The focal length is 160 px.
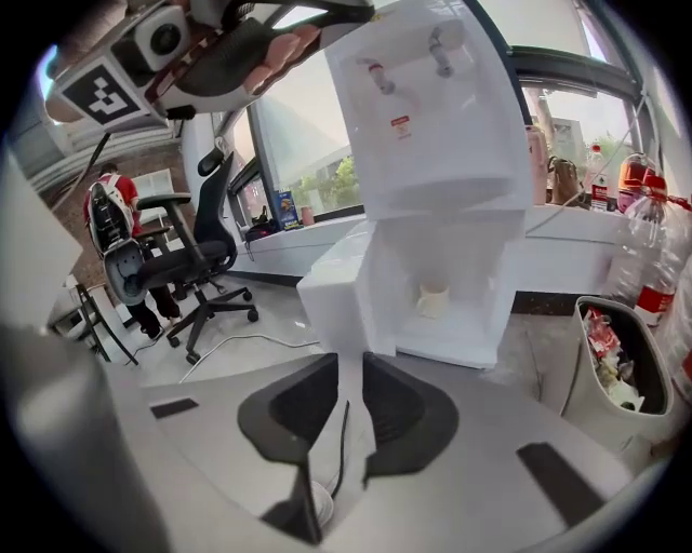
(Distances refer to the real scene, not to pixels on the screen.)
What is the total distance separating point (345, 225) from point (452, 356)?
61.8cm

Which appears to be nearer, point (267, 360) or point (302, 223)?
point (267, 360)

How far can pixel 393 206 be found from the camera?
289 mm

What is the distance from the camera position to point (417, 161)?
0.241m

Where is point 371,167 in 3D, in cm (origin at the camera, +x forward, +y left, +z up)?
(27.8, -4.2, 20.2)

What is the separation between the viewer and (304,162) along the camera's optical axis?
1.046 meters

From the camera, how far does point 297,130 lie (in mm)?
935

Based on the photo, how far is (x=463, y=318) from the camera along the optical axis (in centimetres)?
41.0

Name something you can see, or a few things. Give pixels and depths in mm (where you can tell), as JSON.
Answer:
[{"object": "floor cable", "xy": [233, 337]}, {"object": "office chair", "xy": [188, 260]}, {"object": "trash bin", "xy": [589, 406]}, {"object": "cup", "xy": [433, 301], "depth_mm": 432}]

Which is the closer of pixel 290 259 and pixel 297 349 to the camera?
pixel 297 349

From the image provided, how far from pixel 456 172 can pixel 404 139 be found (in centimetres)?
10.8

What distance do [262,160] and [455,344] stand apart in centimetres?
169.5

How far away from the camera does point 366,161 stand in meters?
0.276

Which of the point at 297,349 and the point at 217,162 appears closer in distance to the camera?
the point at 297,349

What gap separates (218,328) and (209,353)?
238 mm

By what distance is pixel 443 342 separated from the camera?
39.1cm

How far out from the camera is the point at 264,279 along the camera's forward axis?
1387 millimetres

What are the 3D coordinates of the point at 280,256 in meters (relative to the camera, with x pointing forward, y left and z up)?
(1.091, 0.480, 0.124)
